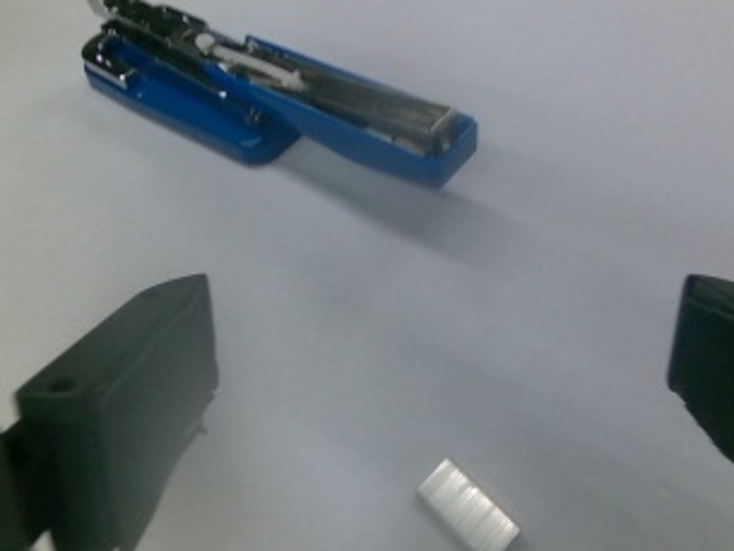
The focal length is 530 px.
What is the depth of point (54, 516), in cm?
6.0
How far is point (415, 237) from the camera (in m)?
0.185
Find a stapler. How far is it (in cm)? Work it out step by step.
Pixel: (239, 92)
Endpoints: (241, 162), (284, 49)
Apparent size = √((284 - 241)² + (162 - 49)²) = 121 px
True size ≈ 4.7 cm
Depth = focal length · true size / apparent size = 530 · 4.7 / 121 = 20.6 cm
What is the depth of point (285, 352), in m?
0.166
